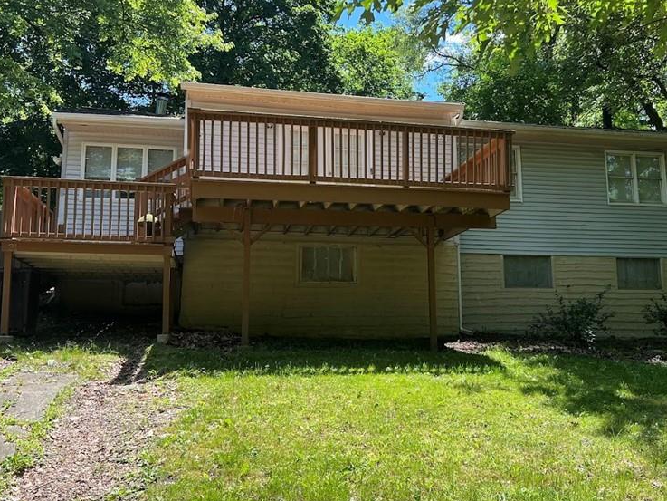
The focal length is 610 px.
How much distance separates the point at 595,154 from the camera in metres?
13.9

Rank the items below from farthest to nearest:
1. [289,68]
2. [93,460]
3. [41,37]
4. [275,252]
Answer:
[289,68] → [41,37] → [275,252] → [93,460]

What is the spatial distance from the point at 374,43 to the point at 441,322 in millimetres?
19450

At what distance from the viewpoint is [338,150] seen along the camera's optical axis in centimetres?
1092

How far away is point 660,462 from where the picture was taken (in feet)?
14.6

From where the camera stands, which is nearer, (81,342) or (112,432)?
(112,432)

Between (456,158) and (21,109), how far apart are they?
37.0 feet

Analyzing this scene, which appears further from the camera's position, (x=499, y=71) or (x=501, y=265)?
(x=499, y=71)

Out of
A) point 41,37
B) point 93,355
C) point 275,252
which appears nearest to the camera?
point 93,355

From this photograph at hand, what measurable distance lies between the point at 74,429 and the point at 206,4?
83.4 ft

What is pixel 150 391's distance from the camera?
22.3ft

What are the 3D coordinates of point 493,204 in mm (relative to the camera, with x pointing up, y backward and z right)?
(743, -9631, 2579)

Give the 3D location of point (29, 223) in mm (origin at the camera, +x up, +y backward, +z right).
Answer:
(428, -9886, -4712)

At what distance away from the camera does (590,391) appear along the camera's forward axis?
22.8 ft

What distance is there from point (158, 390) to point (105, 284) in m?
7.59

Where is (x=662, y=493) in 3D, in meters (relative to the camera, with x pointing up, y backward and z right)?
(-1.60, -3.89, 2.17)

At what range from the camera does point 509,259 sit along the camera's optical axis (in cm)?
1355

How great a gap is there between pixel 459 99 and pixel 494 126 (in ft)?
33.5

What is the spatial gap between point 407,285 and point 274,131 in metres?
5.10

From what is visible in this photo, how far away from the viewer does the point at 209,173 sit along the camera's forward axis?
904 centimetres

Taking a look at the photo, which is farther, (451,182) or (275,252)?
(275,252)

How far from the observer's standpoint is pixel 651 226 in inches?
550

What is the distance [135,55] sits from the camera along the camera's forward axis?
15006 mm
